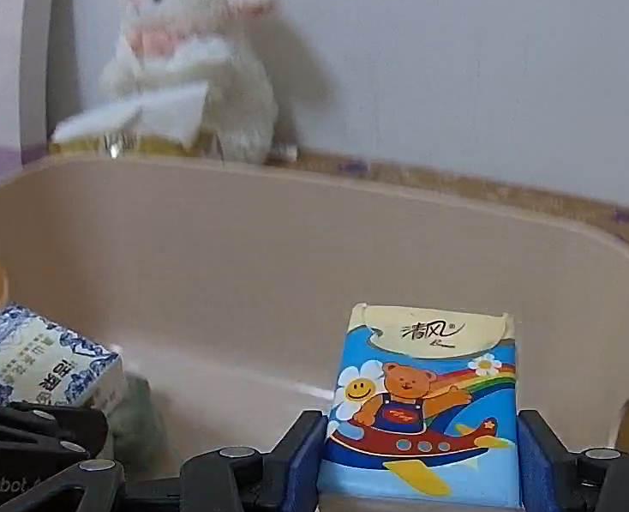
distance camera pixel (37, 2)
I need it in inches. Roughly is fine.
25
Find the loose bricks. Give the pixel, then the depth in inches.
Not visible.
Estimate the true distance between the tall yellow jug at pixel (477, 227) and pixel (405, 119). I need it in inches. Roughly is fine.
Not in view.
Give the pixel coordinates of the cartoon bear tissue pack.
(427, 415)
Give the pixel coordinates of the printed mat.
No printed mat in view.
